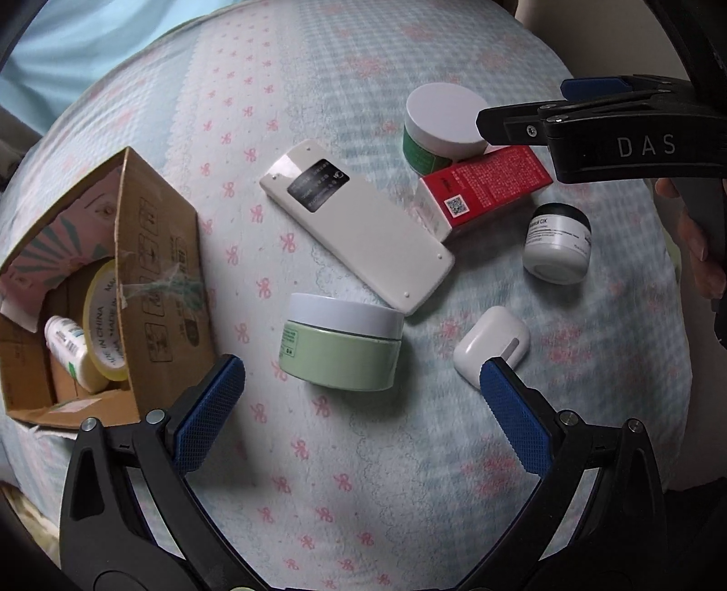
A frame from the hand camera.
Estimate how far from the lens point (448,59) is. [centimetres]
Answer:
Around 27.2 cm.
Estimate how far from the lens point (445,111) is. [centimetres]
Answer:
Around 18.2 cm.
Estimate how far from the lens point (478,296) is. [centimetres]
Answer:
Around 20.5 cm.
